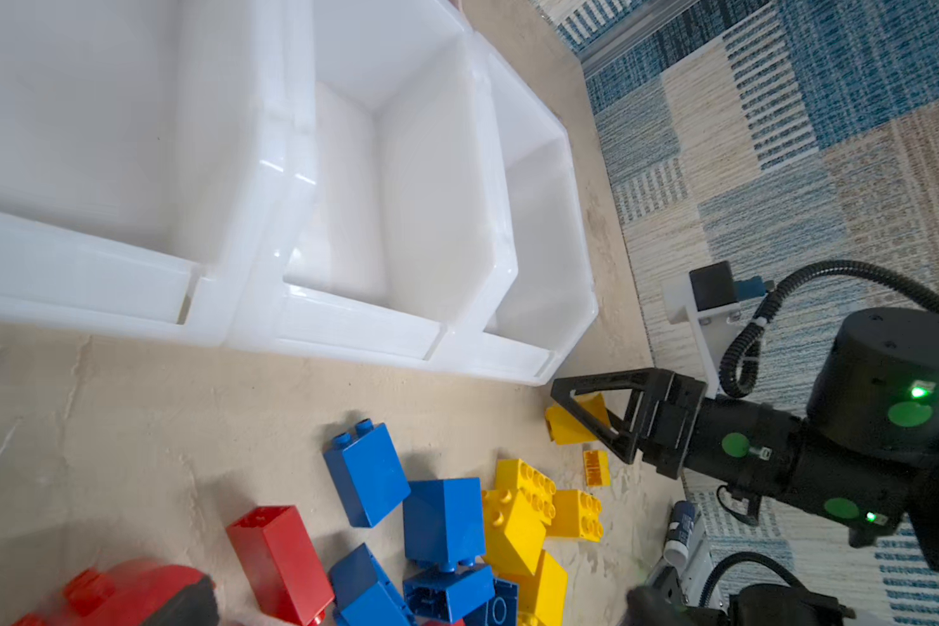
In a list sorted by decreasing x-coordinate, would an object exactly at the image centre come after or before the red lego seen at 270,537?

before

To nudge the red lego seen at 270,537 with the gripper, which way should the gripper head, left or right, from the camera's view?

left

